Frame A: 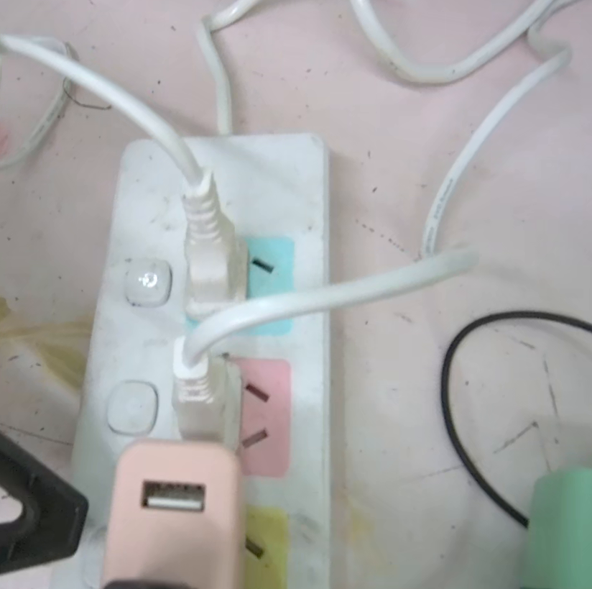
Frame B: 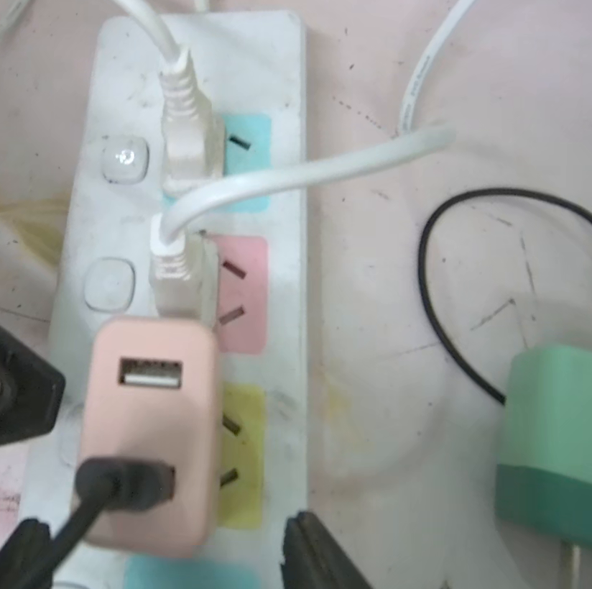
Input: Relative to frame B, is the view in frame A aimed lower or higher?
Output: Higher
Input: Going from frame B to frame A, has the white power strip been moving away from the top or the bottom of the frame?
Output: The top
